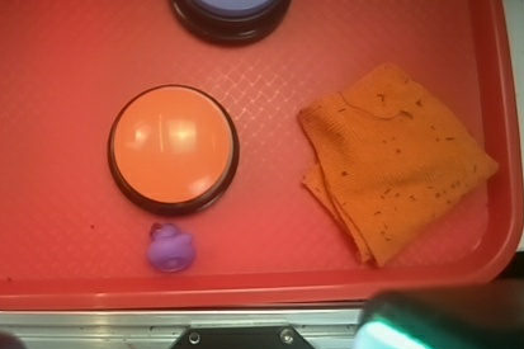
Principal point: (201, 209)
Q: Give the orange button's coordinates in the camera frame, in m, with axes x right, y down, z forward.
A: [-0.017, -0.038, 0.257]
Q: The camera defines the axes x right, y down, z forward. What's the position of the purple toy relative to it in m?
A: [-0.020, 0.026, 0.264]
